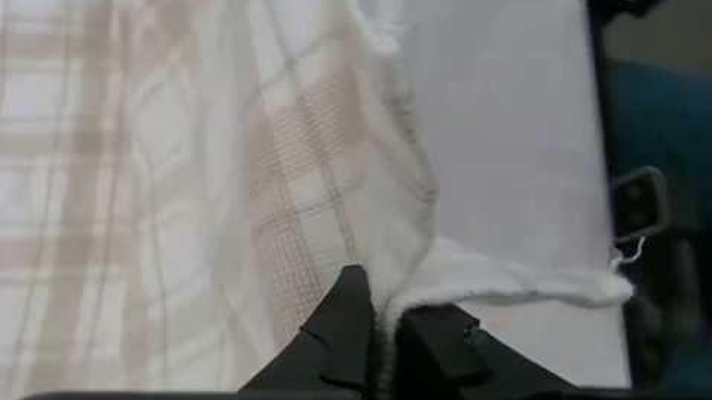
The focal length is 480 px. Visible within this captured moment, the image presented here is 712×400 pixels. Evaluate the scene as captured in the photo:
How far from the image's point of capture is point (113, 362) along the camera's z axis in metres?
0.260

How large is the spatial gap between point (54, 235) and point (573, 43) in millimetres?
416

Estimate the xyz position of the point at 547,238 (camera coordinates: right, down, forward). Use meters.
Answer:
(0.131, 0.027, 0.340)

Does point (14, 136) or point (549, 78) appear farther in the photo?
point (549, 78)

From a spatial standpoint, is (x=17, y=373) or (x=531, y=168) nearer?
(x=17, y=373)

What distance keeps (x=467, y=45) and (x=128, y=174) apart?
0.898ft

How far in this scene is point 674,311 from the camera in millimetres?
328

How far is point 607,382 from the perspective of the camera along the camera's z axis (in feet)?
1.014

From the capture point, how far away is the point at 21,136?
11.69 inches

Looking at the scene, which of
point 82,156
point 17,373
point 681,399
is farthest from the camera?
point 82,156

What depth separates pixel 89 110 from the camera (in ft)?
1.024

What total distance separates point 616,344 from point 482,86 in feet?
0.667

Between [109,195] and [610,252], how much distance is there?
338 millimetres

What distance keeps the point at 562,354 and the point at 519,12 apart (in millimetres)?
277

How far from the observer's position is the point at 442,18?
399mm

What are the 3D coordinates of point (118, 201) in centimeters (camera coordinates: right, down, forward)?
(-15.0, 0.1, 29.3)

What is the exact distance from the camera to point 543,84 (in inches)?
15.40

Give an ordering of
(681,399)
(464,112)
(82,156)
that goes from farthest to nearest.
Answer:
(464,112)
(82,156)
(681,399)

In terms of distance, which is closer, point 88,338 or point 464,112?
point 88,338

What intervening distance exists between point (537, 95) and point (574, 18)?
9.6cm

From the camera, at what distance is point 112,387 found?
0.837 ft

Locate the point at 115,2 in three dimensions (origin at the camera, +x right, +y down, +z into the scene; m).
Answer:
(-0.177, -0.145, 0.343)

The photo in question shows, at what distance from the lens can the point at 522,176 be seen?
1.165 ft
